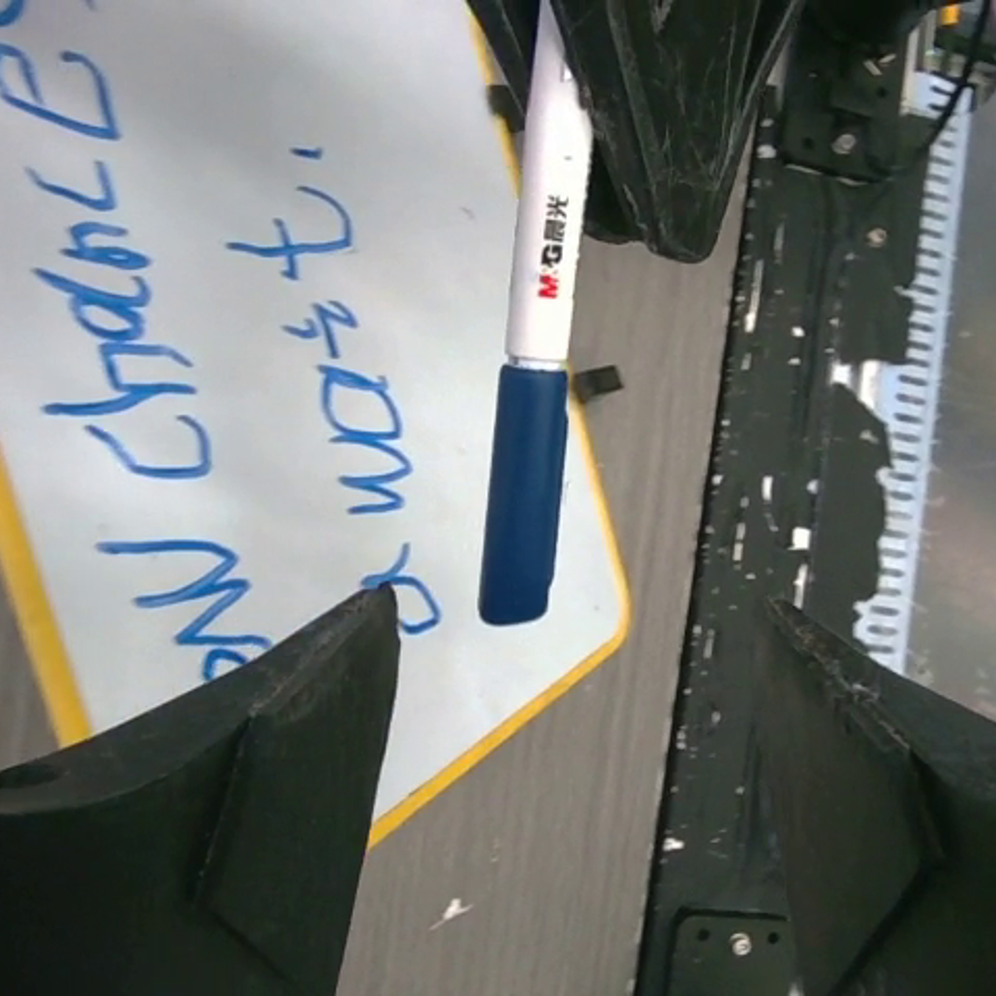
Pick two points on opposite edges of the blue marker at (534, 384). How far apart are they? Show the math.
Physical size ≈ 8.5 cm
Edge pixels: (513, 623), (564, 59)
Size in the image = sqrt((564 - 513)^2 + (623 - 59)^2) = 566 px
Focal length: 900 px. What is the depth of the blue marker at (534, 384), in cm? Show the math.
Distance = focal length * physical size / size in the image = 900 * 8.5 / 566 = 13.5 cm
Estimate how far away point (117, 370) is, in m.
0.24
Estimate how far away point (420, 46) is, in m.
0.38
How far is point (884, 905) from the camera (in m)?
0.08
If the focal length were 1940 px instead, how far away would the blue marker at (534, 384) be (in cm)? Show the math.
Distance = focal length * physical size / size in the image = 1940 * 8.5 / 566 = 29.1 cm
